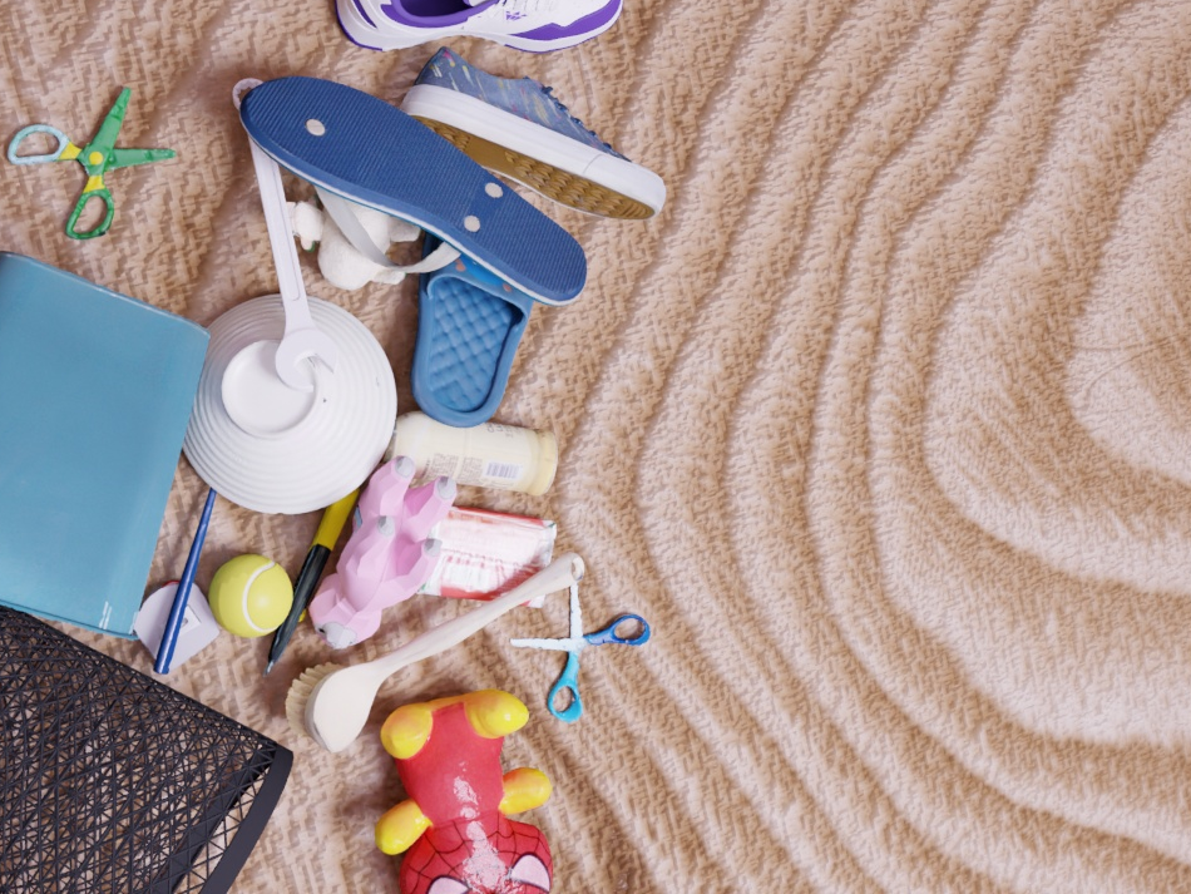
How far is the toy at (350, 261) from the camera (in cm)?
92.5
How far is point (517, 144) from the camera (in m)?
0.91
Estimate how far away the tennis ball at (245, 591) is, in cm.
90.8
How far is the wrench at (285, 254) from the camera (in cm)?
87.6
